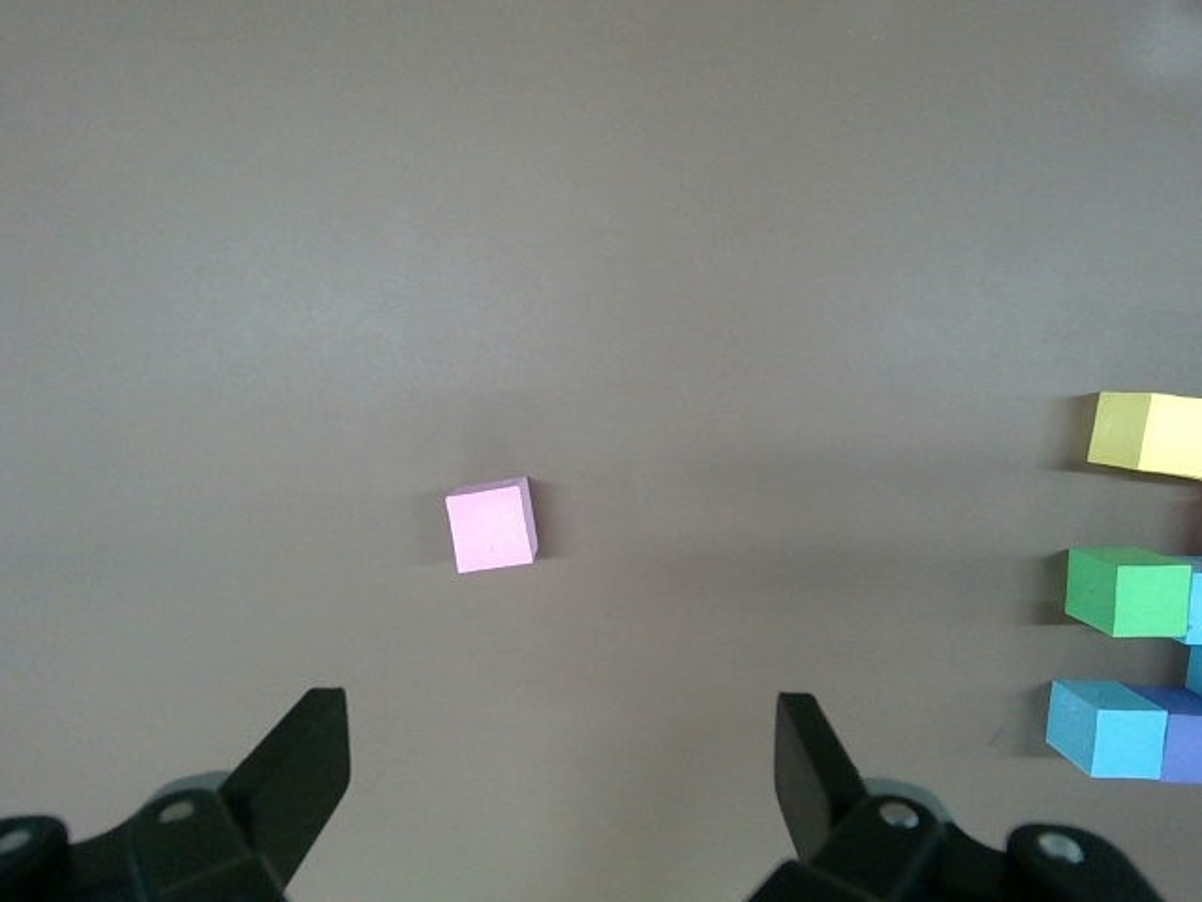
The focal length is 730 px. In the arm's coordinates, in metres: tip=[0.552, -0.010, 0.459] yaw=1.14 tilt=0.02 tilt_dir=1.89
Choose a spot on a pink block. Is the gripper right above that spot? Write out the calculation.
Pink block: pixel (491, 515)
Spot straight below the gripper: (587, 492)
Gap right in the picture ≈ -0.076 m
Gap up in the picture ≈ -0.010 m
Picture right, in the arm's axes = (cos(yaw), sin(yaw)) = (cos(1.14), sin(1.14)) = (0.418, 0.909)
Picture up, in the arm's axes = (-sin(yaw), cos(yaw)) = (-0.909, 0.418)
Move = gap right × picture right + gap up × picture up = -0.076 × (0.418, 0.909) + (-0.010) × (-0.909, 0.418) = (-0.023, -0.073) m
Goal = tip + move = (0.552, -0.010) + (-0.023, -0.073) = (0.529, -0.083) m
Length of the move = √((-0.023)² + (-0.073)²) = 0.077 m
Lined up (within 0.02 m)? 0.077 ≥ 0.02, so no
